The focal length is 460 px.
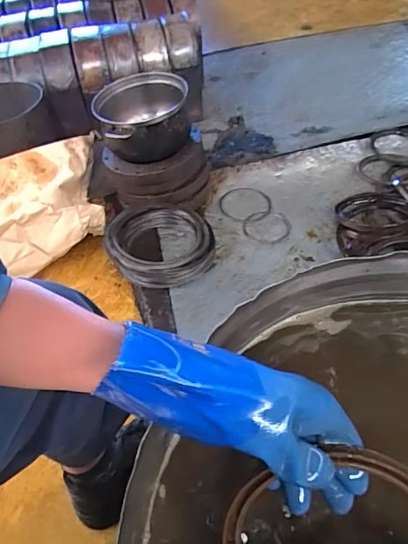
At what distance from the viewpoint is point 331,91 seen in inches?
61.55

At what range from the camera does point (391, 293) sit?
0.578 meters

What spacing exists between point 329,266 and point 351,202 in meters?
0.650

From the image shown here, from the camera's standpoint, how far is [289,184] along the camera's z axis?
1.187m

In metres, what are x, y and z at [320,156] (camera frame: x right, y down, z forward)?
(0.314, -0.312, 1.229)

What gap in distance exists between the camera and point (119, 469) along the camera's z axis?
67.5cm

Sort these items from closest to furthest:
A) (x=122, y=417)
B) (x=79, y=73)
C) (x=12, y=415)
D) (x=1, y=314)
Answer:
(x=1, y=314) → (x=12, y=415) → (x=122, y=417) → (x=79, y=73)

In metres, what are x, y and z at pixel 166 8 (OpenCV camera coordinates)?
(-0.135, -0.940, 1.594)

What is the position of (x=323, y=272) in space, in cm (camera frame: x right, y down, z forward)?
(13.6, 0.0, 52.5)

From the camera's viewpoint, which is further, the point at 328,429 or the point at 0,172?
the point at 0,172

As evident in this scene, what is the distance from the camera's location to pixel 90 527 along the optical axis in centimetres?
70.5

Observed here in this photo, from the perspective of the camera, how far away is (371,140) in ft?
4.131

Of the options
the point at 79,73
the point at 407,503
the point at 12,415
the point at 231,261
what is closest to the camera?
the point at 12,415

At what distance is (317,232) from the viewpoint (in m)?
1.074

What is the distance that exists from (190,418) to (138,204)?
0.789 metres

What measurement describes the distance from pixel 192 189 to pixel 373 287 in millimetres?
587

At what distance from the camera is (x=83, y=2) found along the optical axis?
153.6 centimetres

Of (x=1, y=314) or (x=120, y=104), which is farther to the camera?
(x=120, y=104)

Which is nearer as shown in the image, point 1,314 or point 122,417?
point 1,314

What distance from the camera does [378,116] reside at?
143.4 cm

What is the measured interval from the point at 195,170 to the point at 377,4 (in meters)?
1.920

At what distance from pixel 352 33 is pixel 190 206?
136.9 cm

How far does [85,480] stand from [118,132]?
0.672m
